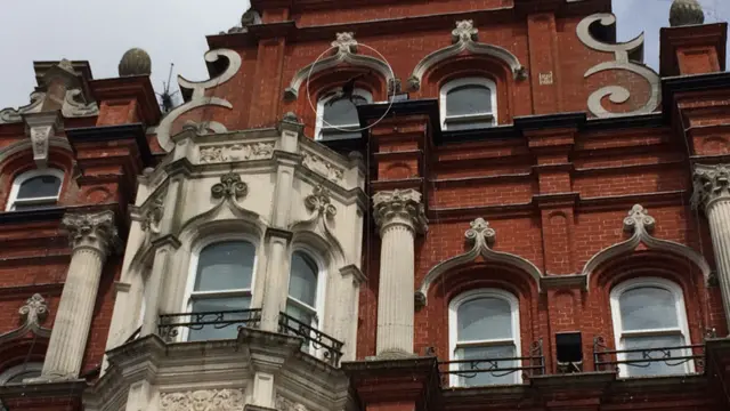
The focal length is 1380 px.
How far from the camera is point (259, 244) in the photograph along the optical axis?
67.4ft

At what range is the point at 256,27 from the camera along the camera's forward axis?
87.9 ft

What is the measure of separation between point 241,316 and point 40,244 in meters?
5.55

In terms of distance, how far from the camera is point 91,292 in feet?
70.8

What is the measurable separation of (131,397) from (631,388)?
22.4ft

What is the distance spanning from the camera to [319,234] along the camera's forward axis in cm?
2116

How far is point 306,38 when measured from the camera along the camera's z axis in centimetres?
2684

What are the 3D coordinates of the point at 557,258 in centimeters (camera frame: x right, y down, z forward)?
(294, 81, 2111)

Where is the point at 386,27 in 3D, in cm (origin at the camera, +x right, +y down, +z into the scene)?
(41, -343, 2666)

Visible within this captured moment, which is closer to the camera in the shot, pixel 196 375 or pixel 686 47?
pixel 196 375

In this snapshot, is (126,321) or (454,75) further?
(454,75)

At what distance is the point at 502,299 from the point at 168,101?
9.78m

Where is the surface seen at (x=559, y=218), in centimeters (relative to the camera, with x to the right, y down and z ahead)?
(307, 21, 2173)

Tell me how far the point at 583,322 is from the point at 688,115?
431 centimetres

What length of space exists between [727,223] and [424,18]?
8.29 metres

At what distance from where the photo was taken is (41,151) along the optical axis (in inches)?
1013

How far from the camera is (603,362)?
19688 millimetres

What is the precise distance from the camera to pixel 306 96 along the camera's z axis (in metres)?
25.6

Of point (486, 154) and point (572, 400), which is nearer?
point (572, 400)

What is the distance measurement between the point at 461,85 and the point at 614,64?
2.81 metres

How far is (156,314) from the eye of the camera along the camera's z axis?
1952cm
